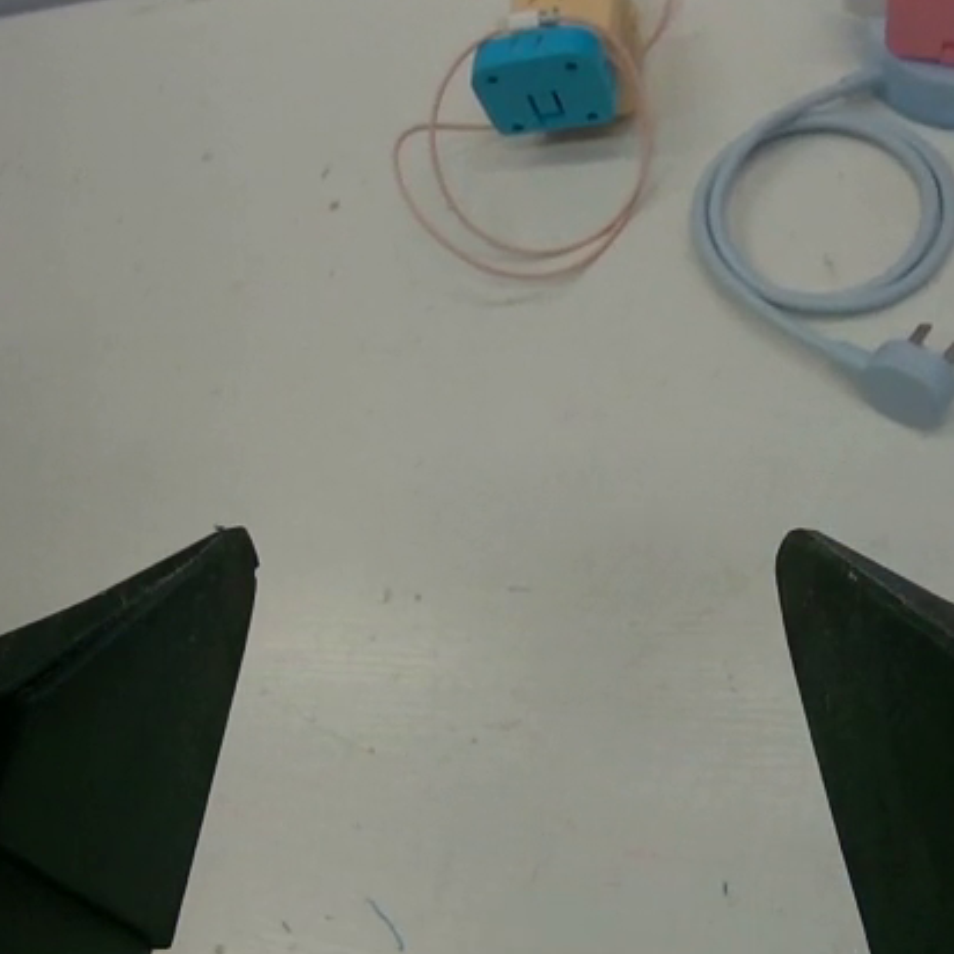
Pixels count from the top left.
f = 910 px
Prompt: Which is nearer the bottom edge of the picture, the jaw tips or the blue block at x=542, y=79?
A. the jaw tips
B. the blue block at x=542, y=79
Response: A. the jaw tips

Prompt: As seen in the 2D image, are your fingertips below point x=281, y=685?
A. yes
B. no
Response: B. no

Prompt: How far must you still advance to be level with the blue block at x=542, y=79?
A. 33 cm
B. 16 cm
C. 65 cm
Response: A. 33 cm

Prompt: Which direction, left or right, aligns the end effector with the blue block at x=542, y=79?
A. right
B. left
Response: A. right

